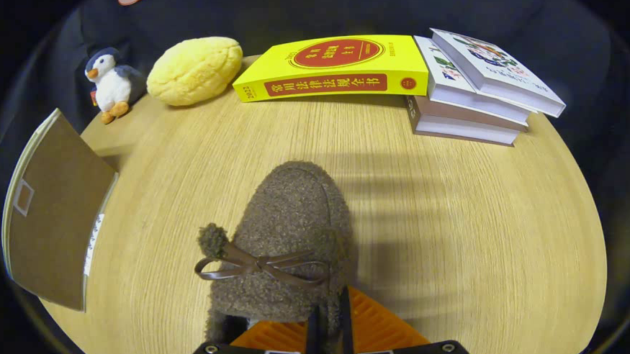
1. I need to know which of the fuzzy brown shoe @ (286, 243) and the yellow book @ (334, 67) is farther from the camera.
The yellow book is the more distant one.
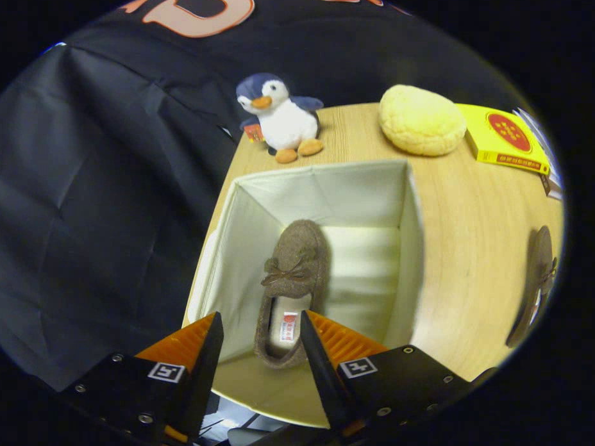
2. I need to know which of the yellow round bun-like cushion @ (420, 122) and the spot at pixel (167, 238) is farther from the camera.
The spot at pixel (167, 238) is the more distant one.
